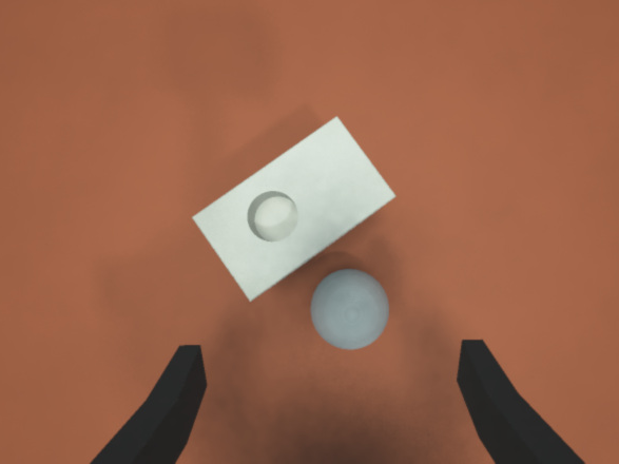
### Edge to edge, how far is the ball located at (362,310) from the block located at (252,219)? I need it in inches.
0.5 inches

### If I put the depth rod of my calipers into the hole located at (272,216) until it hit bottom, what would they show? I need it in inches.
0.7 inches

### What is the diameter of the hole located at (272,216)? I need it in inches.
0.8 inches

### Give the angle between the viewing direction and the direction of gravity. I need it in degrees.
3°

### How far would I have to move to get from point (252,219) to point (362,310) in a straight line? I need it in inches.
2.6 inches

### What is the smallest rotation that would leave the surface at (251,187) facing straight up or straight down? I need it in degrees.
0°

